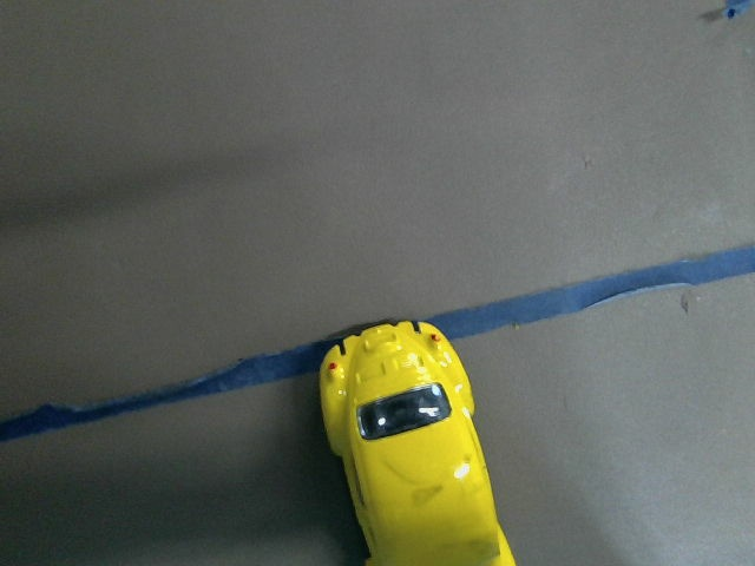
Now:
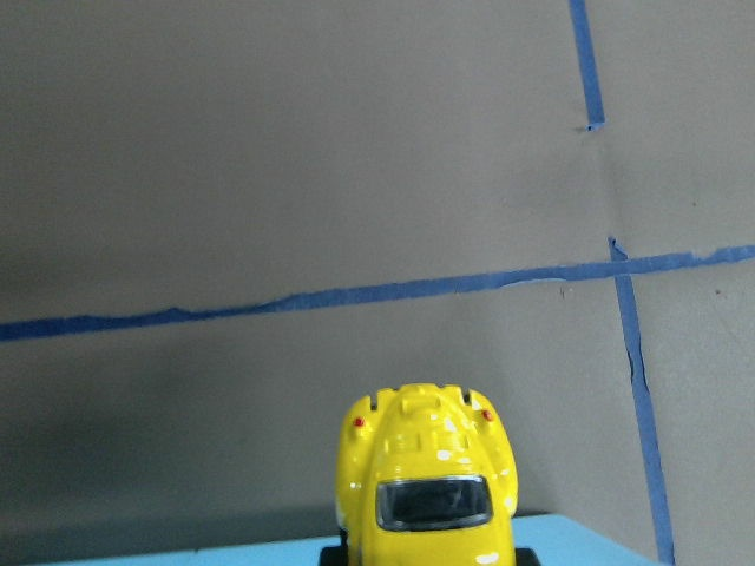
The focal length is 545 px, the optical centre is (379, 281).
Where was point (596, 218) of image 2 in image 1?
[738, 175]
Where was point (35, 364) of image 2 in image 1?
out of view
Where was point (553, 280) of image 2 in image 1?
[671, 285]
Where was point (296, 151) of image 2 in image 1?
[218, 106]
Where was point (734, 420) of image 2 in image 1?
out of view
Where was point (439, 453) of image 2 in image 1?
moved
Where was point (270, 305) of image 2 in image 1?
[210, 383]
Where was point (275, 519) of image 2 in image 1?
out of view
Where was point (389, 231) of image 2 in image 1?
[397, 234]
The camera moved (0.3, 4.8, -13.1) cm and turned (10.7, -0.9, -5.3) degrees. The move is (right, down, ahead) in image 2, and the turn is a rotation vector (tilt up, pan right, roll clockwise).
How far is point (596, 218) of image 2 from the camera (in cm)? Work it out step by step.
Same point in image 1: (738, 175)
Lens distortion: small
Without the rotation = (738, 175) rotated by (-10.7, 0.9, 5.3) degrees = (749, 311)
Disparity in x = 749 - 596 = 153 px
Pixels from centre = 749 - 379 = 370 px
Depth = (focal length * move right - pixels from centre * move ahead) / disparity = (545 * 0.3 - 370 * (-13.1)) / 153 = (163.5 - (-4847)) / 153 = 5010.5 / 153 = 32.7 cm
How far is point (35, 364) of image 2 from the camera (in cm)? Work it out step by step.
Same point in image 1: out of view, so can't triangulate
Depth by eye ~ 29.1 cm
